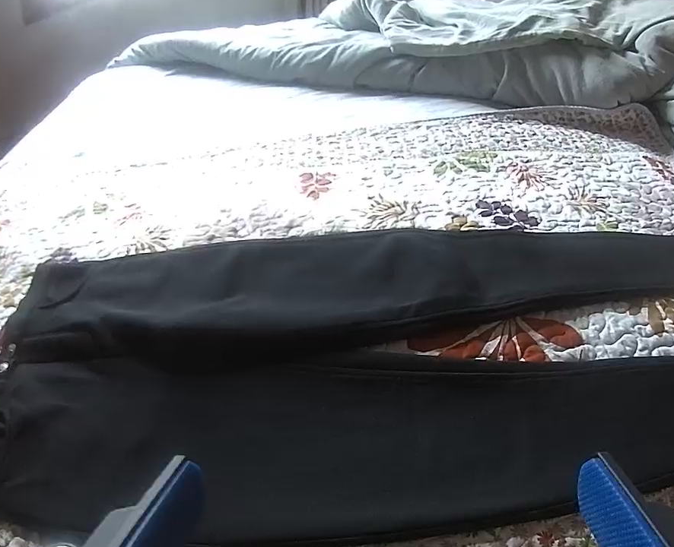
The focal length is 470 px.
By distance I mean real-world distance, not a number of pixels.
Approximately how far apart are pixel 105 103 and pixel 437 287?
4.177ft

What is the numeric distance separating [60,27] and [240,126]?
1.796m

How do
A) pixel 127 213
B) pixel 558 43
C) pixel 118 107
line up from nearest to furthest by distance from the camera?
1. pixel 127 213
2. pixel 558 43
3. pixel 118 107

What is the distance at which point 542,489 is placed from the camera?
29.5 centimetres

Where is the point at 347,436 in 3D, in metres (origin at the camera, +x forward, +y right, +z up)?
(0.351, 0.007, -0.127)

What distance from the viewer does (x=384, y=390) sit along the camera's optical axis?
1.262 ft

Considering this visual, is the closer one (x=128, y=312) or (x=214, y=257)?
(x=128, y=312)

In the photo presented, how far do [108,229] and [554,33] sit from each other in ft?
2.980

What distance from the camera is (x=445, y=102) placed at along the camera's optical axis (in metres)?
0.976

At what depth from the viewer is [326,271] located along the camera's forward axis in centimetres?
50.6

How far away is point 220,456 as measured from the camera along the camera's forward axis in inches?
13.53

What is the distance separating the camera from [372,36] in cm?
118.5

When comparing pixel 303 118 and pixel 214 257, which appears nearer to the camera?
pixel 214 257

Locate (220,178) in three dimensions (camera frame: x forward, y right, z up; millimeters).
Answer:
(761, -196, 162)

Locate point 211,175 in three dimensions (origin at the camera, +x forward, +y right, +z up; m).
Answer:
(0.776, -0.216, 0.171)

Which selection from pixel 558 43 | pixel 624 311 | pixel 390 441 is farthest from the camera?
pixel 558 43

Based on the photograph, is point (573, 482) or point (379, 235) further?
point (379, 235)

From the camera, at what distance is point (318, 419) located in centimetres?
36.6

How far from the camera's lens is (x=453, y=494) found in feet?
0.996

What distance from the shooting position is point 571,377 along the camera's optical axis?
1.228 feet

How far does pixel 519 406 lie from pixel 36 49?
267.9 centimetres

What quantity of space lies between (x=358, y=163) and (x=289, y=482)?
54.4cm

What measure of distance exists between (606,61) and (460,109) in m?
0.334
